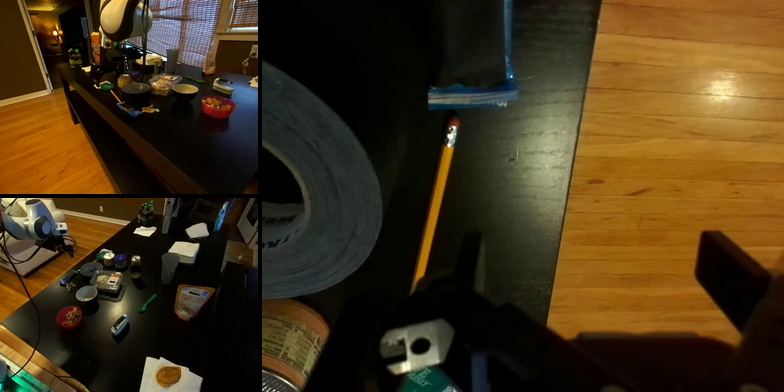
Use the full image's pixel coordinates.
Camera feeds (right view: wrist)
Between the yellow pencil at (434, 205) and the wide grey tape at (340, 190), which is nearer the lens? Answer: The wide grey tape is closest.
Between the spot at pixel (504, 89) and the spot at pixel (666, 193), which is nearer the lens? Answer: The spot at pixel (504, 89) is closest.
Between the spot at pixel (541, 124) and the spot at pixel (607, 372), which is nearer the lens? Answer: The spot at pixel (607, 372) is closest.
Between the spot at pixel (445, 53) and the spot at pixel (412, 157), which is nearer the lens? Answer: The spot at pixel (445, 53) is closest.
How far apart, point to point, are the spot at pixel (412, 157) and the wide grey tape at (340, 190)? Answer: About 5.7 cm apart.
